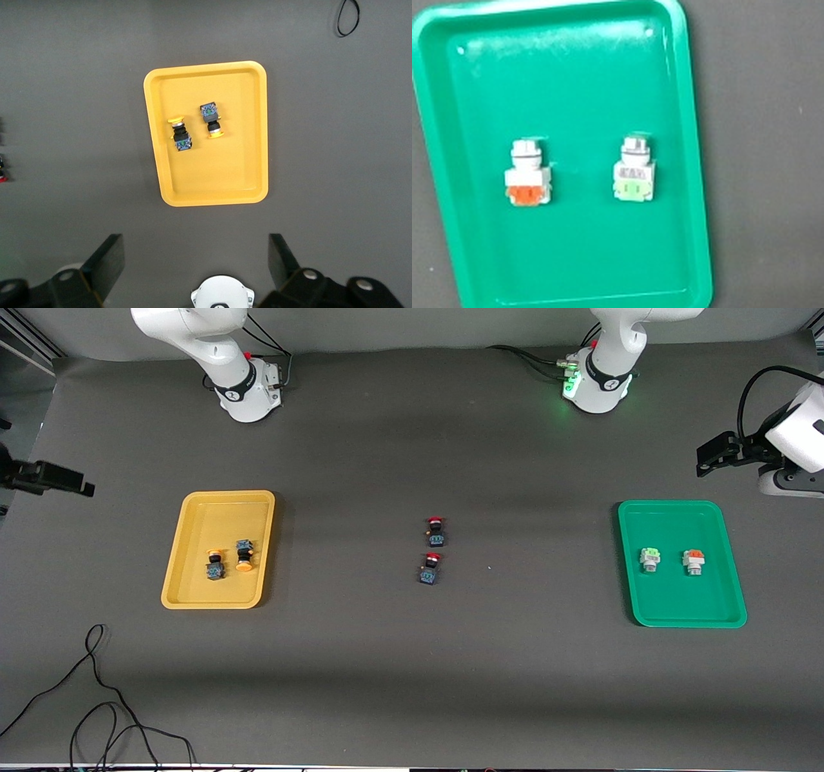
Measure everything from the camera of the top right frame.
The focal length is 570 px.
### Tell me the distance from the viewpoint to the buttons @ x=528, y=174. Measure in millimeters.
586

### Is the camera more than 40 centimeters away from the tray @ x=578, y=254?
yes

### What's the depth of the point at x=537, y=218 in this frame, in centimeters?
62.1

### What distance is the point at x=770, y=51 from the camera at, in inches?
21.8

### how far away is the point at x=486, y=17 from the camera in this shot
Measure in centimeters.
58.4

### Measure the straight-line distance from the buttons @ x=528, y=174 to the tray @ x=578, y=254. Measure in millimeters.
101

